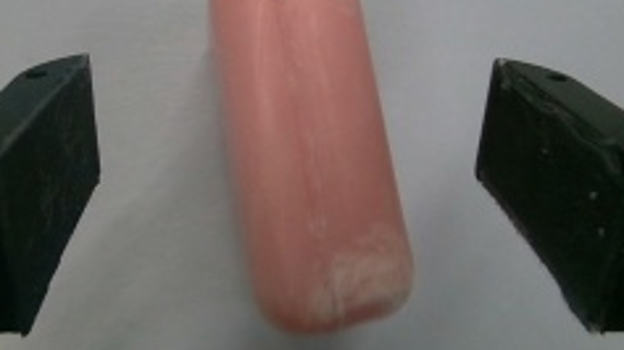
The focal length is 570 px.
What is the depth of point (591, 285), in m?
0.08
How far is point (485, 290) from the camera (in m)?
0.15
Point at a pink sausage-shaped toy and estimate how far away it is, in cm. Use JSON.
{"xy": [327, 248], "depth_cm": 9.7}
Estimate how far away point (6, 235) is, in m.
0.07
